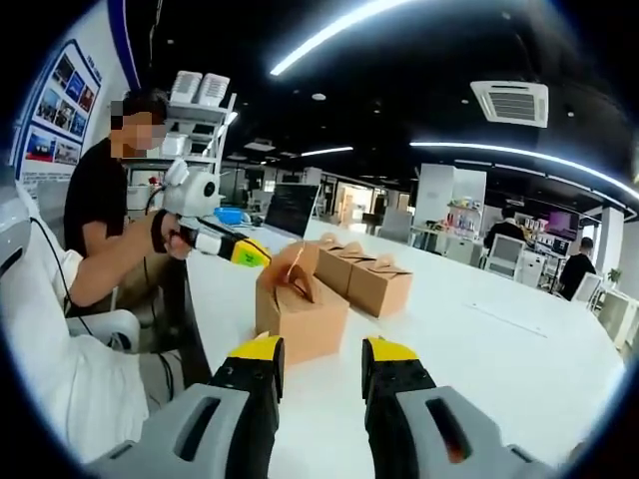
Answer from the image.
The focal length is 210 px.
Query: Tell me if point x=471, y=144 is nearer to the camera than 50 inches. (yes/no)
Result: no
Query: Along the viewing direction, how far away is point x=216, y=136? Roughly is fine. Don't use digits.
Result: ninety-five inches
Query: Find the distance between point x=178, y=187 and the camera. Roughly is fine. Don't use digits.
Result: nine inches
